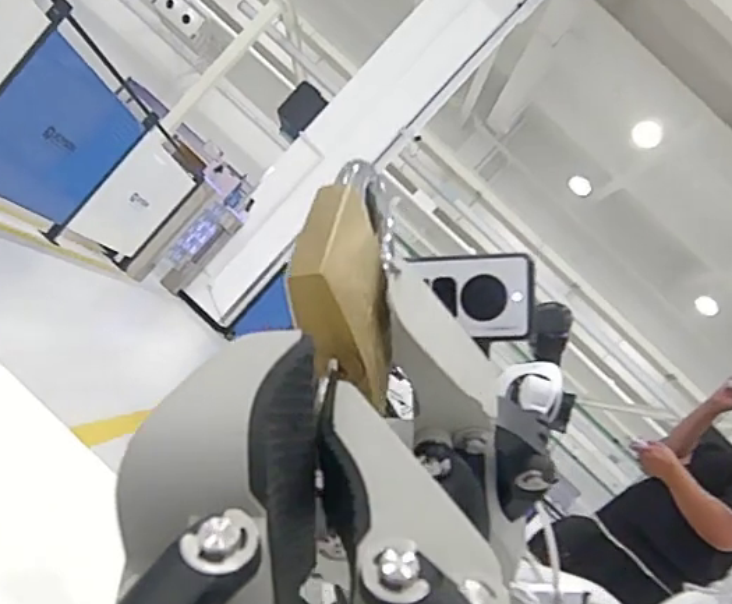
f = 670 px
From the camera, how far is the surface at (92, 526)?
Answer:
Around 1.7 ft.
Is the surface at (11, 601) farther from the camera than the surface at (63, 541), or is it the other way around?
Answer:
I think the surface at (63, 541).
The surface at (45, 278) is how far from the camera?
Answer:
That's 12.0 ft.
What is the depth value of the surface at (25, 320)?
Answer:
9.5 ft from the camera.
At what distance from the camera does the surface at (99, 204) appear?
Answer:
It's about 15.0 ft away.
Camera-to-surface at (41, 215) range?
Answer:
Maybe 13.9 ft.
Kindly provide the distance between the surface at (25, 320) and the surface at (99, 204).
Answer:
approx 6.1 ft
